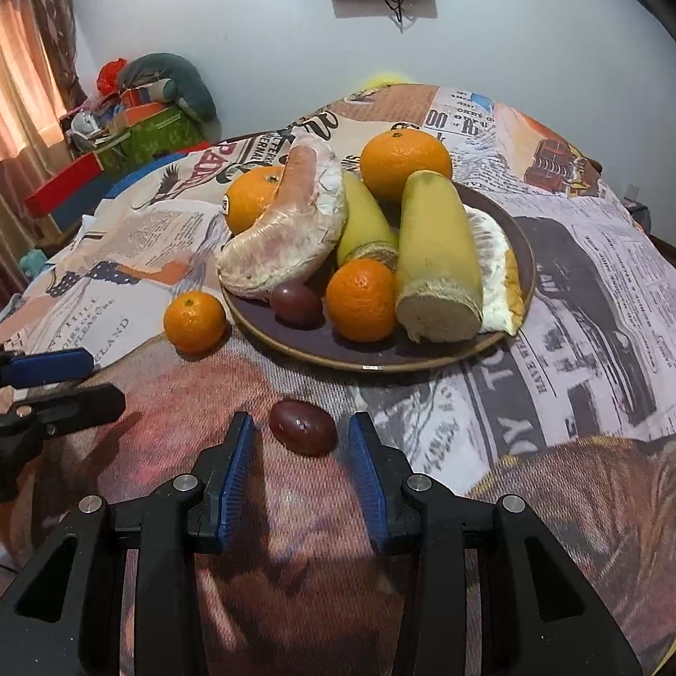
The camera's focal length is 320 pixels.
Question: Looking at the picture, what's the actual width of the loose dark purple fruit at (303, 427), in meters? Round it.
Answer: 0.03 meters

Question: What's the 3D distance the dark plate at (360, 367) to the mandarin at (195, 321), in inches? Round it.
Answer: 3 inches

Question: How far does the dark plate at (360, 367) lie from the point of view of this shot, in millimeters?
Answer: 128 millimeters

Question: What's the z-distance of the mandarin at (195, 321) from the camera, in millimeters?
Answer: 154 millimeters

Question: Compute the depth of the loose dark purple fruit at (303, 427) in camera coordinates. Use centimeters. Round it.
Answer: 12 centimeters

